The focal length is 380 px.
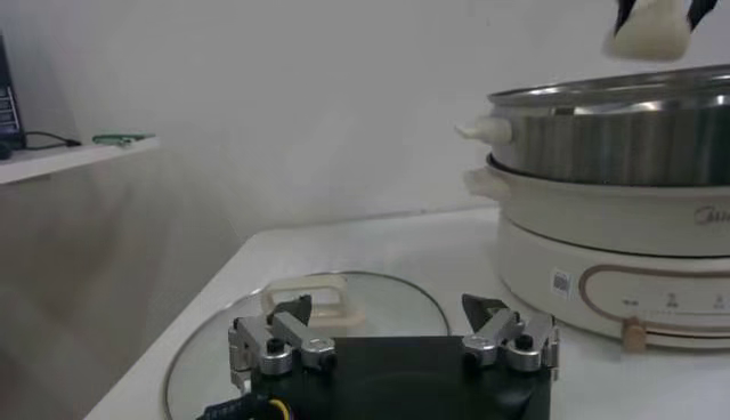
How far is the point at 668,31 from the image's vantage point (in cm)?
36.0

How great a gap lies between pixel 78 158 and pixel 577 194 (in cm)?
56.4

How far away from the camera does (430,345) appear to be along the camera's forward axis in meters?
0.169

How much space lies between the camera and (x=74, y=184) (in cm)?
76.9

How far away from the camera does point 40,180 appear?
770mm

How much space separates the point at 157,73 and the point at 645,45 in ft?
2.457

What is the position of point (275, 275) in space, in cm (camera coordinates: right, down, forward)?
(-13.9, 9.2, 56.0)

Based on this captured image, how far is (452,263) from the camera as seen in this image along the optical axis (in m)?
0.527

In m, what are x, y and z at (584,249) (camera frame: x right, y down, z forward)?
(0.184, 0.031, 0.318)

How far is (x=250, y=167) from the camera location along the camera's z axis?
737mm

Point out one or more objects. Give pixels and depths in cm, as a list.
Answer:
- held baozi [645,32]: 36.8 cm

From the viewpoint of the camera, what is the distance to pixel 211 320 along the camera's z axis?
1.496 ft

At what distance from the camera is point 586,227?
31.1 centimetres

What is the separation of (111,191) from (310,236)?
1.447ft

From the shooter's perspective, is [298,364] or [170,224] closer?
[298,364]

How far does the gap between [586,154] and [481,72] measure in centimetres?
41.9

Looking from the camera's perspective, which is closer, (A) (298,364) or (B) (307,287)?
(A) (298,364)

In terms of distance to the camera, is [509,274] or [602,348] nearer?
[602,348]
